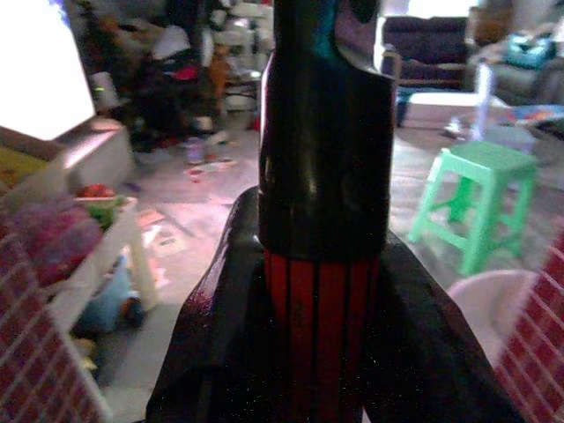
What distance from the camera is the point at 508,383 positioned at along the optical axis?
0.679 meters

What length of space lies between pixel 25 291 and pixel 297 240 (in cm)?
65.8

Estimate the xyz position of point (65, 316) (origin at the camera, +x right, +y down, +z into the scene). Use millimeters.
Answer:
(-456, 224, 745)

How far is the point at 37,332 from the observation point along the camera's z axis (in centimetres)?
58.4

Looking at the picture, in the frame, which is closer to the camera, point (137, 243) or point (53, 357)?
point (53, 357)

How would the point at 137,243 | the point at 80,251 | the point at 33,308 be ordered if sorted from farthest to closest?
1. the point at 137,243
2. the point at 80,251
3. the point at 33,308

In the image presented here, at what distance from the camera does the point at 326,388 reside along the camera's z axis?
0.066 meters

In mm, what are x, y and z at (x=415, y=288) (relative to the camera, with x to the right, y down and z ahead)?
(23, 14, 64)

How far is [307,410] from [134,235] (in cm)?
106.9

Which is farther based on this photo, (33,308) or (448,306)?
(33,308)

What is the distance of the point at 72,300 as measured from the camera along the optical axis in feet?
2.524

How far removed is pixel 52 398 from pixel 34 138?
649 mm

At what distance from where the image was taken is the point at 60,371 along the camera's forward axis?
0.642 m

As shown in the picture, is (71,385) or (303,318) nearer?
(303,318)

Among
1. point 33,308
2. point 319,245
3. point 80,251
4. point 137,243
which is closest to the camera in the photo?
point 319,245

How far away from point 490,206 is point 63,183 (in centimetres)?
125.2

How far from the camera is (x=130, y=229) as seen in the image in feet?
3.326

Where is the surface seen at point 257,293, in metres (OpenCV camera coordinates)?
(-0.005, 0.015, 0.062)

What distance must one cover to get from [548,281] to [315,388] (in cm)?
66.9

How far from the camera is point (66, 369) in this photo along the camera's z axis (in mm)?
661

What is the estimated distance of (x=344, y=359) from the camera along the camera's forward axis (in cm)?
6.4

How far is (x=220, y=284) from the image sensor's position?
6.2 cm
